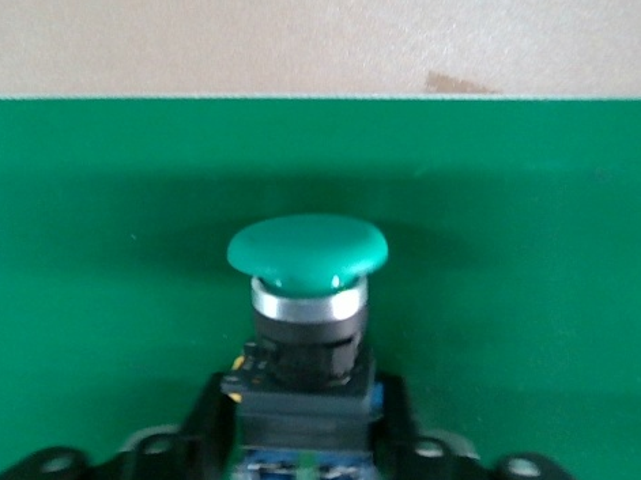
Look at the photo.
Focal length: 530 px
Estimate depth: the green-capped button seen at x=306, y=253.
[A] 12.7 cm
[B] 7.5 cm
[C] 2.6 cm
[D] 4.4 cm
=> A
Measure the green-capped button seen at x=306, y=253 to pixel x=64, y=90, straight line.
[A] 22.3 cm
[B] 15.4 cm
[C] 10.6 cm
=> B
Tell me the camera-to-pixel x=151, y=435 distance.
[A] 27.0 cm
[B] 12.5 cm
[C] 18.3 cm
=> B
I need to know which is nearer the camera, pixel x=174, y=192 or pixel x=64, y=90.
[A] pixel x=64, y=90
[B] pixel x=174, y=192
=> B
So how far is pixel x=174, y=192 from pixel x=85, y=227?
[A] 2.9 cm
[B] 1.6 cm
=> A
